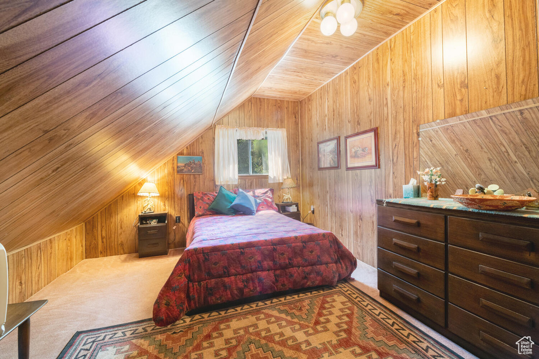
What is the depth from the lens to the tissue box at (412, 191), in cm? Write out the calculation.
Opposite edges: (402, 191), (420, 191)
True size across the view ≈ 16.6 cm
Size in pixels = 420 - 402 = 18 px
Focal length ≈ 230 px
Depth = focal length * true size / size in pixels = 230 * 16.6 / 18 = 212.1 cm
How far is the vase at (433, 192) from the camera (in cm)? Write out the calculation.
Opposite edges: (432, 182), (432, 199)
True size across the view ≈ 15.1 cm
Size in pixels = 199 - 182 = 17 px
Depth = focal length * true size / size in pixels = 230 * 15.1 / 17 = 204.3 cm
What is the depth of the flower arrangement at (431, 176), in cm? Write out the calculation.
Opposite edges: (417, 171), (445, 182)
True size across the view ≈ 27.3 cm
Size in pixels = sqrt((445 - 417)^2 + (182 - 171)^2) = 30 px
Depth = focal length * true size / size in pixels = 230 * 27.3 / 30 = 209.3 cm
